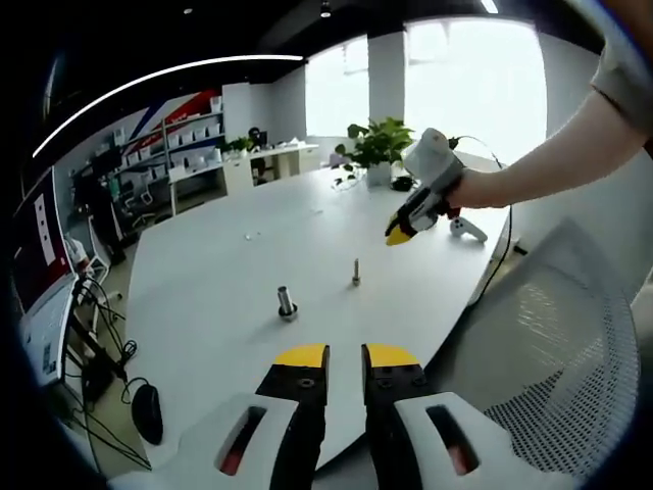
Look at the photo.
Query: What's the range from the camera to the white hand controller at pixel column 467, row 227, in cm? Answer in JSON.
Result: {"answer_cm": 59.2}
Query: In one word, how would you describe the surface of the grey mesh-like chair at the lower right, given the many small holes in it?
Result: Perforated
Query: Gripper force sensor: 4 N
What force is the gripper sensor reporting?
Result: The gripper force sensor reports 4 N.
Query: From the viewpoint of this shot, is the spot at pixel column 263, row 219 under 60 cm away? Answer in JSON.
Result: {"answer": false}
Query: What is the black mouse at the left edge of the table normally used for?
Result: Moving a computer's cursor
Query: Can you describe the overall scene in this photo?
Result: A gripper with yellow-tipped jaws faces a big pale table in an office, with two upright metal pieces standing on it. A person's arm reaches in from the right holding a similar yellow-tipped device. Behind the table are leafy plants, shelves and bright windows.
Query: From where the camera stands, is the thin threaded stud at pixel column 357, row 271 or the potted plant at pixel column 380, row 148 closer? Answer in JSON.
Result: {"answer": "thin threaded stud"}
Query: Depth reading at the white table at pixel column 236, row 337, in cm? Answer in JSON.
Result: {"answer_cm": 33.0}
